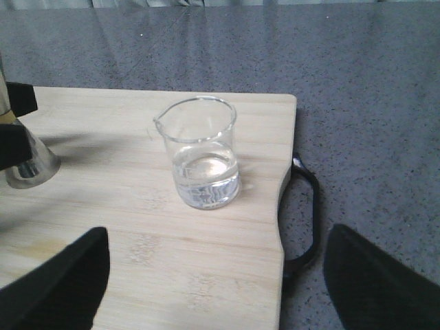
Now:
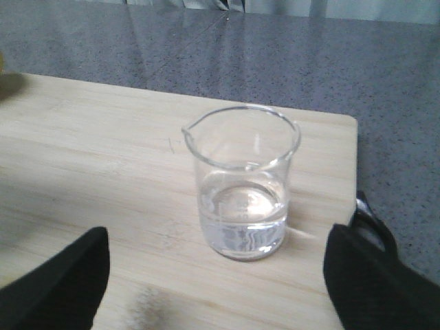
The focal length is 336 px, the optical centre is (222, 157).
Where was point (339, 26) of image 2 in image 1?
[289, 12]
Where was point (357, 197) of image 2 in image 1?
[293, 157]
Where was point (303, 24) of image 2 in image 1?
[257, 13]
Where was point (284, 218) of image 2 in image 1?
[235, 176]
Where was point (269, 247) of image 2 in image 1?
[227, 198]
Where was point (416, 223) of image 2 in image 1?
[340, 170]
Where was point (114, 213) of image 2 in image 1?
[110, 189]
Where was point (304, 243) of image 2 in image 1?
[253, 192]
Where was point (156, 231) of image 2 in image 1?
[144, 198]
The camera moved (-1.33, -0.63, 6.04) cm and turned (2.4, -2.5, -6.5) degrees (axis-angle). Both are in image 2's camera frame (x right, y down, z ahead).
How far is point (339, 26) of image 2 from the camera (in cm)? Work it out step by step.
In image 1: (289, 12)
Lens distortion: small
With the camera's turn undone = (289, 12) rotated by (-2.4, 2.5, 6.5) degrees = (318, 36)
Disparity in x = 318 - 339 = -21 px
Pixels from centre = 318 - 222 = 96 px
Depth = (focal length * move right - pixels from centre * move ahead) / disparity = (336 * (-1.33) - 96 * 6.04) / (-21) = (-446.88 - 579.84) / (-21) = -1026.72 / (-21) = 48.9 cm
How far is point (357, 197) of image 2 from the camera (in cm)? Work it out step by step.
In image 1: (293, 157)
Lens distortion: small
With the camera's turn undone = (293, 157) rotated by (-2.4, 2.5, 6.5) degrees = (307, 180)
Disparity in x = 307 - 357 = -50 px
Pixels from centre = 307 - 222 = 85 px
Depth = (focal length * move right - pixels from centre * move ahead) / disparity = (336 * (-1.33) - 85 * 6.04) / (-50) = (-446.88 - 513.4) / (-50) = -960.28 / (-50) = 19.2 cm
